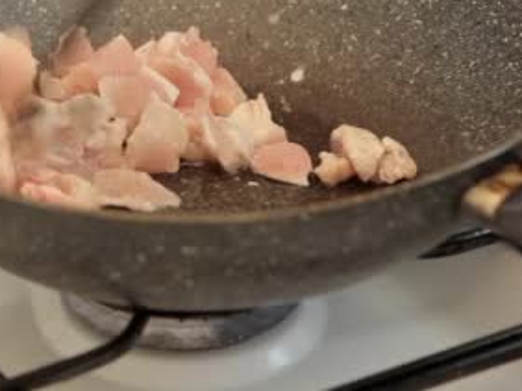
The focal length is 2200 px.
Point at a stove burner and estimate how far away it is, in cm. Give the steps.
Pixel: (180, 325)
Edge pixels: (71, 314), (284, 319)
Apparent span = √((284 - 71)² + (319 - 314)²) = 213 px
True span ≈ 8.1 cm
Depth = focal length × true span / apparent span = 2200 × 8.1 / 213 = 83.7 cm
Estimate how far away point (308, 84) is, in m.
0.972
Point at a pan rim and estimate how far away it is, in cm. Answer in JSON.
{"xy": [178, 214], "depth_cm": 80.6}
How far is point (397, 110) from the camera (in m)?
0.941
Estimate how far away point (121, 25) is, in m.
0.995
